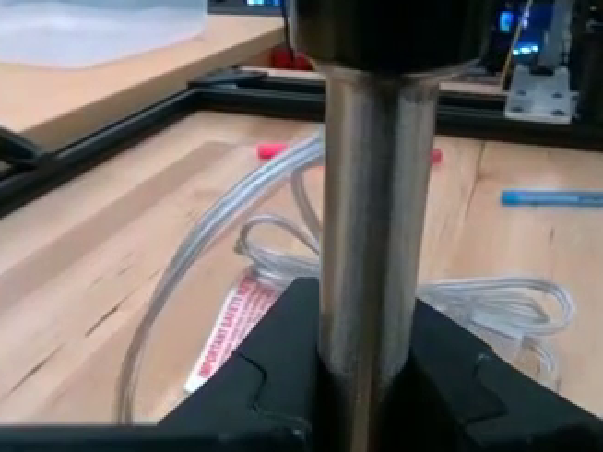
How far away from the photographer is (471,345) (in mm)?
79

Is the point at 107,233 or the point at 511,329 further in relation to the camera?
the point at 107,233

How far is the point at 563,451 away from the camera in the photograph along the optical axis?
0.04m

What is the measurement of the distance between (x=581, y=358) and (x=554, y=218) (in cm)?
13.5

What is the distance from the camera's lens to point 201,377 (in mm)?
239

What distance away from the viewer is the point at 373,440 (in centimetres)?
7.7

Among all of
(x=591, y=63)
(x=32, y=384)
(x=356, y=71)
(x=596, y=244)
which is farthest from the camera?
(x=591, y=63)

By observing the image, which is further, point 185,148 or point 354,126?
point 185,148

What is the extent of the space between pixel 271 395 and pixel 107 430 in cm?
3.1

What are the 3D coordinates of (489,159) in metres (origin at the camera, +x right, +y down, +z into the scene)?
(0.143, -0.051, 0.455)

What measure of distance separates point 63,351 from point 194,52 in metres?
0.54

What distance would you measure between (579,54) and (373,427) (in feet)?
1.51

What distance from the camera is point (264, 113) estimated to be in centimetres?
54.7

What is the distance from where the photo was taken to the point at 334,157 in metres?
0.07

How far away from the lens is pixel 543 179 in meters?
0.42

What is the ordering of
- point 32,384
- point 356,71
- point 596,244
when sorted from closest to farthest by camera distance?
point 356,71
point 32,384
point 596,244

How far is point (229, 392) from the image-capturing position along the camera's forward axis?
6.6 centimetres

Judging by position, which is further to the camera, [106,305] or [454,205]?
[454,205]

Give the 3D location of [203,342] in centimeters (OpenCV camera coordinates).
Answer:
(-4.2, 5.0, 25.9)

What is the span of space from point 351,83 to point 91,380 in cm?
21.9

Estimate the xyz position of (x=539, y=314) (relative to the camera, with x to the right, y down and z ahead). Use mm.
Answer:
(107, 40, 269)

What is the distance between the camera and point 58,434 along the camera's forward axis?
3.6cm

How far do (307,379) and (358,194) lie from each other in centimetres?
2.2
